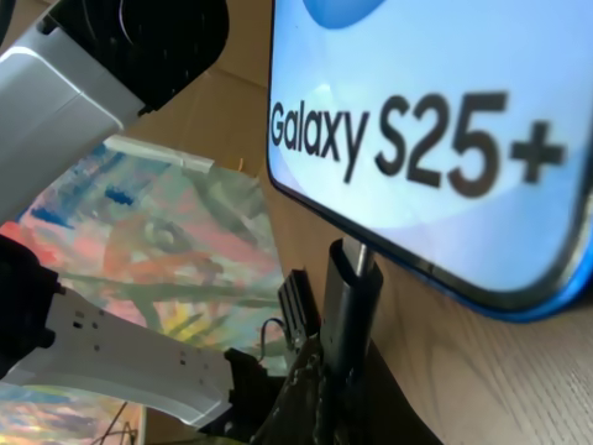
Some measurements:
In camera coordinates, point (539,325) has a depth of 30 cm.
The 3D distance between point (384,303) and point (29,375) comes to 34 cm.
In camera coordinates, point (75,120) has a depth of 19 cm.
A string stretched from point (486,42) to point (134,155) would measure 93 cm.
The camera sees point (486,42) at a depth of 3 cm.
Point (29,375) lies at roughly 31 cm from the camera.
